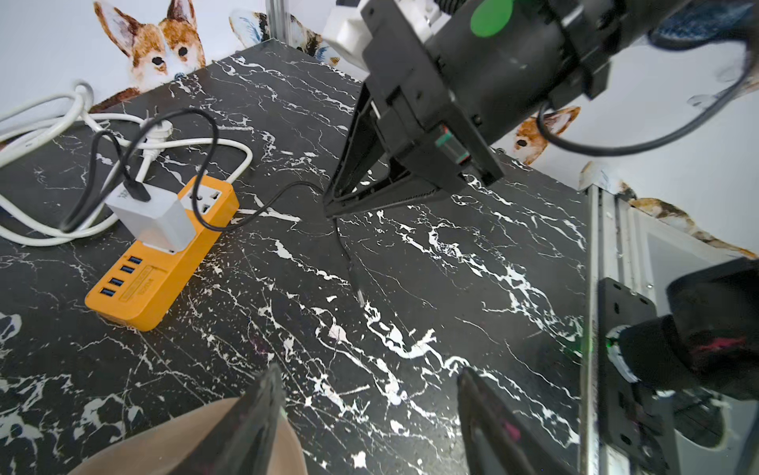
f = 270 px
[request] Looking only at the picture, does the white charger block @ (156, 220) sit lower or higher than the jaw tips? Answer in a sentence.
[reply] In the picture, the white charger block @ (156, 220) appears higher than the jaw tips.
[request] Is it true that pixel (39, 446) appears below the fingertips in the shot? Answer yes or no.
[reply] Yes.
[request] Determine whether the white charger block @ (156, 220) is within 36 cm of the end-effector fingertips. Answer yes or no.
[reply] yes
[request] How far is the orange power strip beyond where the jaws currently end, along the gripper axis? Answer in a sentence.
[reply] To be level with the orange power strip, the gripper must still advance 12.3 cm.
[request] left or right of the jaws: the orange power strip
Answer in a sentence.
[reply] In this image, the orange power strip sits on the gripper's left.
